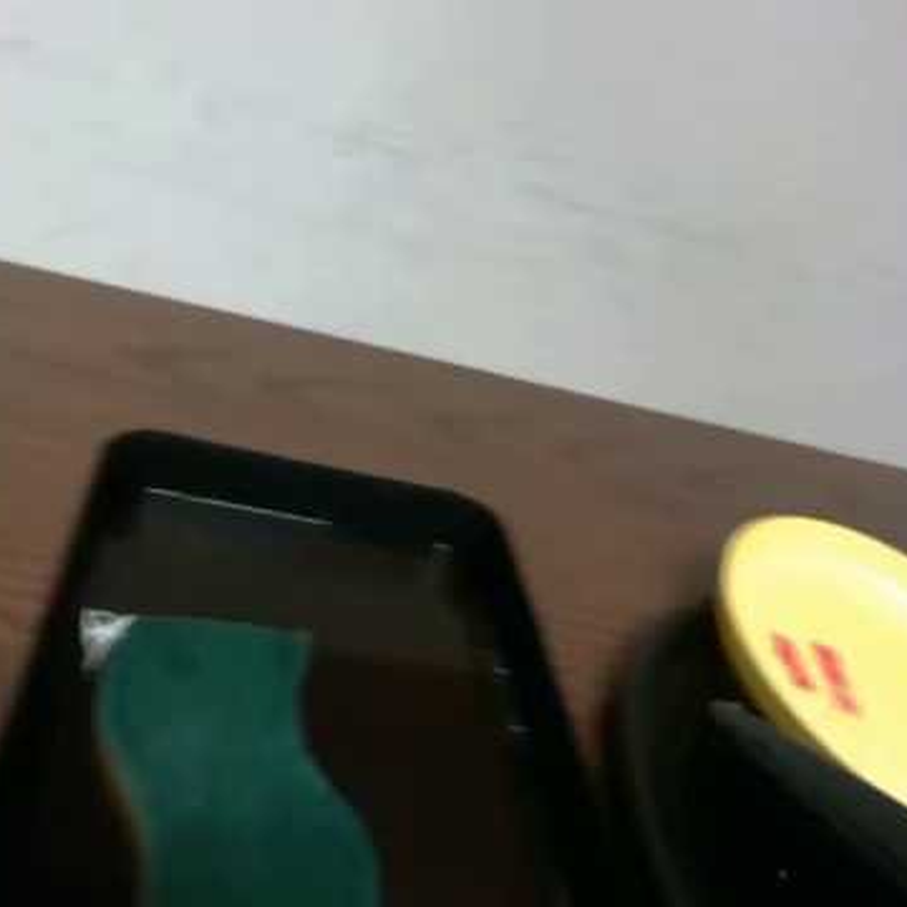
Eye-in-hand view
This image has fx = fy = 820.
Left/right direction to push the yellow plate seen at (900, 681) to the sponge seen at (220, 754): left.
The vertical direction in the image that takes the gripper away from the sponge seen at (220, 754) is up.
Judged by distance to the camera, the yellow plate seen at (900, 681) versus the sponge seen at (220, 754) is farther.
